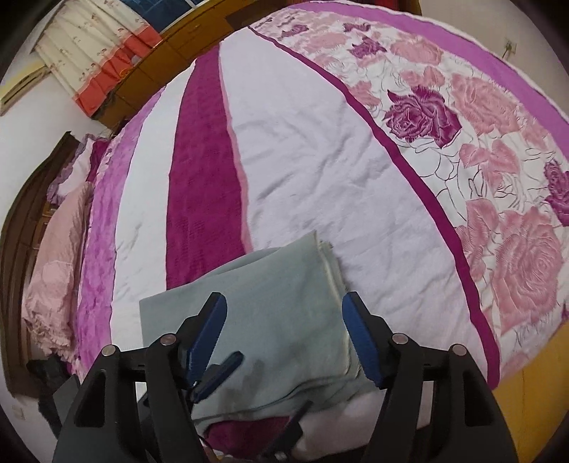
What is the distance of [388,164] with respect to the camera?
217mm

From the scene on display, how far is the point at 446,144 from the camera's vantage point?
0.611ft

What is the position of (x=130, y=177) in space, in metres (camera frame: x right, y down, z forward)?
(-0.529, -0.209, 0.591)

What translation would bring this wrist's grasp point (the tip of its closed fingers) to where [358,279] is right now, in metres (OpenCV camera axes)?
(0.070, 0.002, 0.071)

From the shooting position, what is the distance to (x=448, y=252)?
0.164 m

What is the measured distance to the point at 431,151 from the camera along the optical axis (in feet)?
0.638

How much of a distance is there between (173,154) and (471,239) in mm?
593

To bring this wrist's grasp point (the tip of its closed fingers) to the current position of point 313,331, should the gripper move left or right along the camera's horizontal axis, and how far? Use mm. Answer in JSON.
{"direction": "right", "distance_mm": 23}

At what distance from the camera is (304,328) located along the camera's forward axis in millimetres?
182

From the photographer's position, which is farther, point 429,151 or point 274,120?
point 274,120

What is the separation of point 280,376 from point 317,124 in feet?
1.034

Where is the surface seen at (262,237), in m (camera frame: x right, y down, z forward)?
(-0.027, -0.002, 0.264)

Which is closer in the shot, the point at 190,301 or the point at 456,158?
the point at 456,158

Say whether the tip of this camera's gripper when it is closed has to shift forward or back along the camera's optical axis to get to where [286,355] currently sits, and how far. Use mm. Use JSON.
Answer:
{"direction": "forward", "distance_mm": 51}

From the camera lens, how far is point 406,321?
166mm

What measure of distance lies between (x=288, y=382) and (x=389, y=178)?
0.759ft

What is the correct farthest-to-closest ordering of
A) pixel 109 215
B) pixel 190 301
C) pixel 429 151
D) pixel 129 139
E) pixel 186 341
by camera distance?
1. pixel 129 139
2. pixel 109 215
3. pixel 190 301
4. pixel 429 151
5. pixel 186 341

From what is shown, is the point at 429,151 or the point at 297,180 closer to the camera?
the point at 429,151

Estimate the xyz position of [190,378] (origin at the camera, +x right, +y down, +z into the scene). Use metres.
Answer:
(-0.034, 0.049, 0.061)

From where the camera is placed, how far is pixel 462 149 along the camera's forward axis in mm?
175

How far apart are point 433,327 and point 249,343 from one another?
0.176 metres

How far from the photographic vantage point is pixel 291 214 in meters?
0.255

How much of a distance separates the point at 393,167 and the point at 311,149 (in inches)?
4.39

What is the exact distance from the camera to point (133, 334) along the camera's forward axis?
335mm

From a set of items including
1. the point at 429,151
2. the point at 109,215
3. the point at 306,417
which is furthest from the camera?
the point at 109,215

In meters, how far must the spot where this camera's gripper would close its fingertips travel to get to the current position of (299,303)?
0.067

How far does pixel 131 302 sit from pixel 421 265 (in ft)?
1.653
